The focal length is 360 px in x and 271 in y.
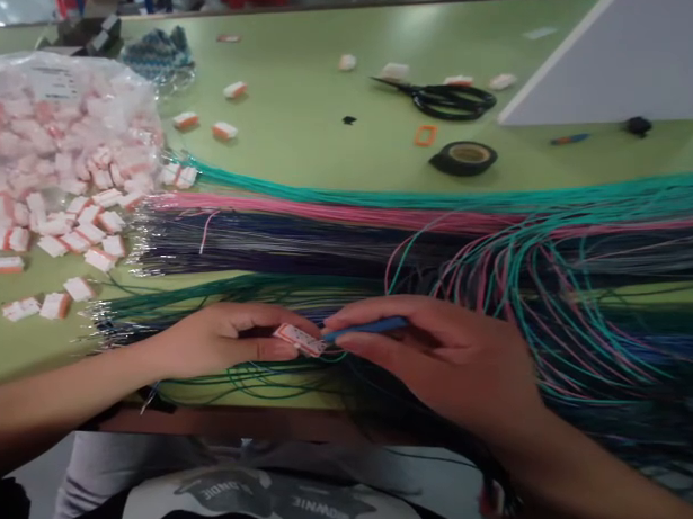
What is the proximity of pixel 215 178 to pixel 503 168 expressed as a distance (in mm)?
325

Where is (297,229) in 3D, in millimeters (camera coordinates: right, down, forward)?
(-50, -42, 394)

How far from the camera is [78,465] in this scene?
12.04 inches

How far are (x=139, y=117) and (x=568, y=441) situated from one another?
0.56 m

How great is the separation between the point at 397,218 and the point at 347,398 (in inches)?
10.00

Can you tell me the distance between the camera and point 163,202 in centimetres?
36.6

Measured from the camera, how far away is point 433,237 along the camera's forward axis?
400mm

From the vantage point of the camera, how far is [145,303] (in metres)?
0.29

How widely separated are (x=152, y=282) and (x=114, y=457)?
299mm

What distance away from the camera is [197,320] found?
0.702 ft

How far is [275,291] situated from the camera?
1.100ft

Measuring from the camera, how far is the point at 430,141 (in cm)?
55.0

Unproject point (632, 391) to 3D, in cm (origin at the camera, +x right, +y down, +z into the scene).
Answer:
(19.7, 13.4, 35.1)

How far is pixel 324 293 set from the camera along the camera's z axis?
34.5 cm

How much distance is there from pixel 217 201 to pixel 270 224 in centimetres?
6.9

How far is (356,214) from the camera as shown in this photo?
42.7 cm

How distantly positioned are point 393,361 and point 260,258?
20.6 cm

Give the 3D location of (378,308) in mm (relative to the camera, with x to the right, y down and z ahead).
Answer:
(15, 33, 197)
